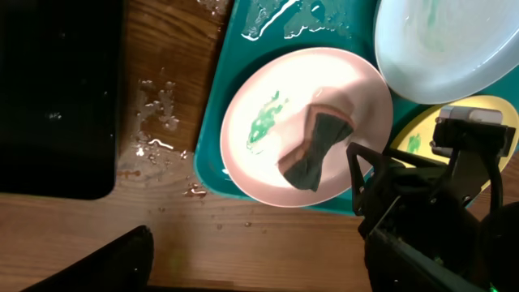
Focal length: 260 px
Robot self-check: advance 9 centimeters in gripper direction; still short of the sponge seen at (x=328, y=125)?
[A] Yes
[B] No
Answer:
A
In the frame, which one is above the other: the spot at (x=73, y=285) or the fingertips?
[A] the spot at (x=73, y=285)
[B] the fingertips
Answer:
B
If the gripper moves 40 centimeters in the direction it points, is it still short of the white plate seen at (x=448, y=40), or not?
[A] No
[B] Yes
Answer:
A
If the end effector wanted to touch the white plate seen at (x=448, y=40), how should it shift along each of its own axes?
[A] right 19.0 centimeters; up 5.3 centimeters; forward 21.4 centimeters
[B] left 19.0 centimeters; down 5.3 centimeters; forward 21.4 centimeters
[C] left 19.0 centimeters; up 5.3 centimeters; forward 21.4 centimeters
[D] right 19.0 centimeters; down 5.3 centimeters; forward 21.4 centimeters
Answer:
A
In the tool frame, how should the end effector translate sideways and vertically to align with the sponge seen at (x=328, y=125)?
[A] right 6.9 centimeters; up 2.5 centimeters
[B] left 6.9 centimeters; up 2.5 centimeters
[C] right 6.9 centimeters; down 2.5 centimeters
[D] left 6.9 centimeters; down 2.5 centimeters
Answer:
C
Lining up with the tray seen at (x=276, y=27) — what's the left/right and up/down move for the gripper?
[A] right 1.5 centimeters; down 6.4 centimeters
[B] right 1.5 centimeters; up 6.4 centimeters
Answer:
B
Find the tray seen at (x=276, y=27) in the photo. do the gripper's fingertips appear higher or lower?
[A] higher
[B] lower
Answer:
B
